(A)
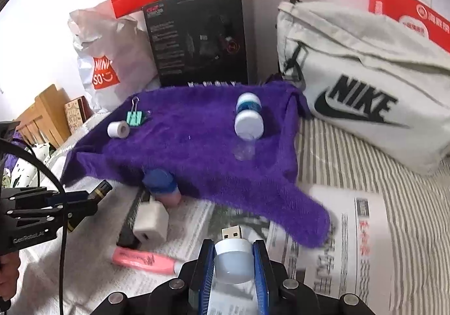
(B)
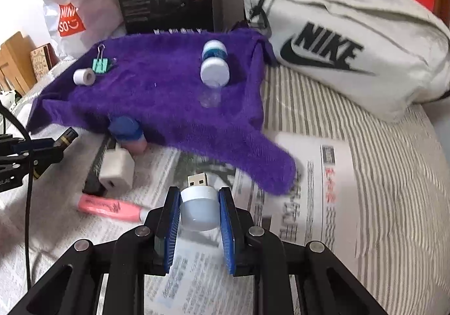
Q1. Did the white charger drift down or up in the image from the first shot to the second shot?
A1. up

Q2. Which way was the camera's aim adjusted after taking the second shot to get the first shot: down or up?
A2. up

